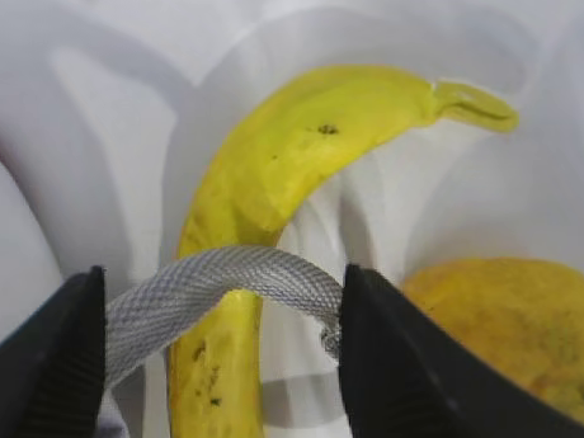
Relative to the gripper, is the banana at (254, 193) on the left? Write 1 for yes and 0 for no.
0

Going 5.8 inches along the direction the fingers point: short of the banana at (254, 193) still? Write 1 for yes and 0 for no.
0

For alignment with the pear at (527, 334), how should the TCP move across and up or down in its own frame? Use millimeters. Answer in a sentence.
To line the gripper up with the pear at (527, 334) in its own frame, it should move 81 millimeters to the right and 31 millimeters down.

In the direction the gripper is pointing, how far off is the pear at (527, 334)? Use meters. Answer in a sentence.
The fingertips would draw even with the pear at (527, 334) after a forward move of 0.031 meters.

